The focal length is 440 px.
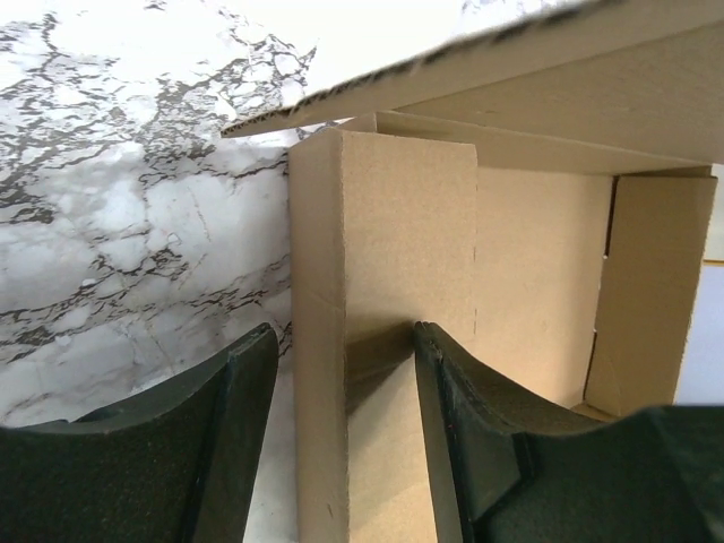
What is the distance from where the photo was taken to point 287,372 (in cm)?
19.2

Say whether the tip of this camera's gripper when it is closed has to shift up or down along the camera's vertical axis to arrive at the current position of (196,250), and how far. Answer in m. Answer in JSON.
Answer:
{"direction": "up", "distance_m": 0.028}

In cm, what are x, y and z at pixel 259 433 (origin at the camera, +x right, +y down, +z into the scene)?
(-3.0, 4.4, 12.4)

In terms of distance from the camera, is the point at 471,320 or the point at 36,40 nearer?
the point at 36,40

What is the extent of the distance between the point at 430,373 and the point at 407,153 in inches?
2.65

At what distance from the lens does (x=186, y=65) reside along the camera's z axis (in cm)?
14.4

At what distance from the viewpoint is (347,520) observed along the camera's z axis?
0.149 metres

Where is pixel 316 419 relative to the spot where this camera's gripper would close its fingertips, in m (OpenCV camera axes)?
(-0.012, 0.035, 0.019)

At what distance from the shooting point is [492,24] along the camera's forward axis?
0.300 metres

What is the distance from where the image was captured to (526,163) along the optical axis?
0.240 metres

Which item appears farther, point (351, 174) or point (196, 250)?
point (196, 250)

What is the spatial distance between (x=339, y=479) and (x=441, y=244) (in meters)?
0.088

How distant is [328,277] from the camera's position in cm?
14.4

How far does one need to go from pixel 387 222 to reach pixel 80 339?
9.8 centimetres

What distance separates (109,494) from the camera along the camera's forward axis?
0.055 m

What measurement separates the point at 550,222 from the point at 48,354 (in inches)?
10.90

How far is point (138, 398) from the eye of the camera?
0.084m

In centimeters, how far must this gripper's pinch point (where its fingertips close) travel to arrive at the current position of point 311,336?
2.1

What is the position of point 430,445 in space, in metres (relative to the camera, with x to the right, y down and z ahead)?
(0.017, 0.045, 0.119)

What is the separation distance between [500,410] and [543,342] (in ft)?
0.862

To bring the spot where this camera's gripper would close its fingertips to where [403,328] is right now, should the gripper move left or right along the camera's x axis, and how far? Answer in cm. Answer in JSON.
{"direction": "right", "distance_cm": 2.0}

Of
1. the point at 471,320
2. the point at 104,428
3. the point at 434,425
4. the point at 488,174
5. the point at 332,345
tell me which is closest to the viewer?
the point at 104,428

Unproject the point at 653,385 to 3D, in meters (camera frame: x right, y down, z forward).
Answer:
(0.222, 0.083, 0.339)

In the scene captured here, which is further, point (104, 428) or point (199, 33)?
point (199, 33)

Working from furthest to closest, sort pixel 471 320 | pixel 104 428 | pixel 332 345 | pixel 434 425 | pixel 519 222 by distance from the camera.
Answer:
pixel 519 222 → pixel 471 320 → pixel 332 345 → pixel 434 425 → pixel 104 428

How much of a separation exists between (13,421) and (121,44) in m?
0.110

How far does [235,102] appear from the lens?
15.9 cm
